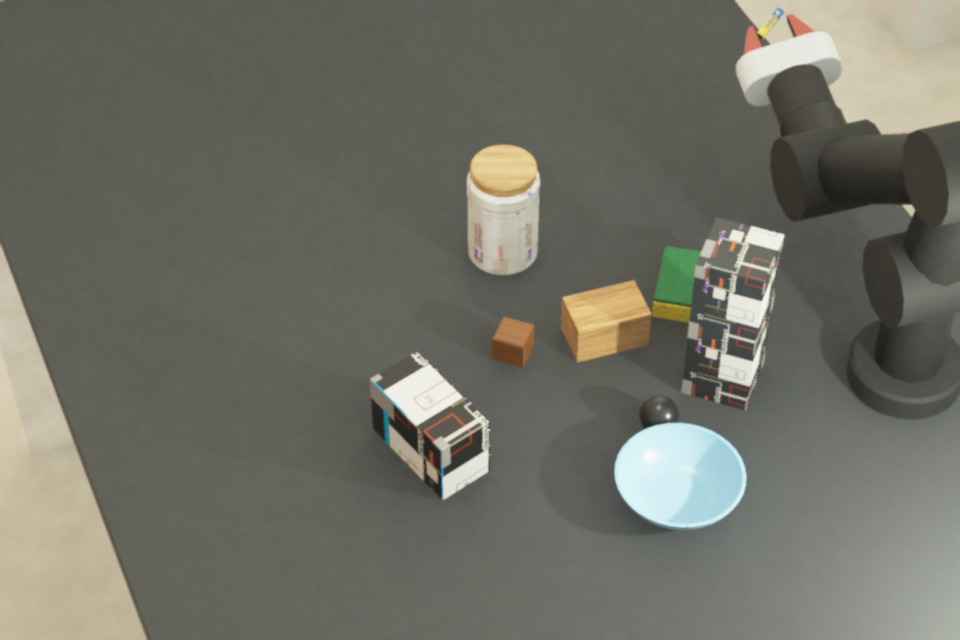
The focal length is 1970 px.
Let me check the distance from the cube seen at column 512, row 342 to the block seen at column 605, row 321.
0.11 m.

The point at column 467, row 435 to the box seen at column 430, row 425, how far?
0.04 m.

the depth at the cube seen at column 512, row 342?
2.18 m.

Tell me how far into the scene the block seen at column 605, row 321 sits, measured from the camera.
2.18 m.

distance from camera to the point at column 467, row 435?
2.03 m.

Depth to the bowl seen at column 680, row 476, please.
2.09 m.

